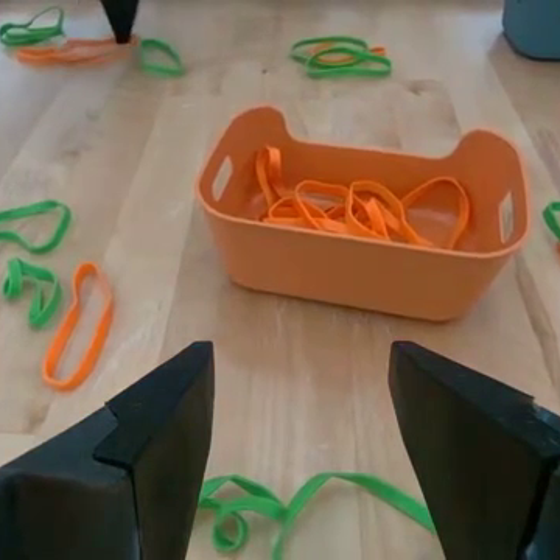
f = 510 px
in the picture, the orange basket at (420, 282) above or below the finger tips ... above
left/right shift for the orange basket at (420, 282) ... right 63 mm
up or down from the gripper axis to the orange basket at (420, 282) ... down
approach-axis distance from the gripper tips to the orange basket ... 118 mm
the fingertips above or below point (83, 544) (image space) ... above
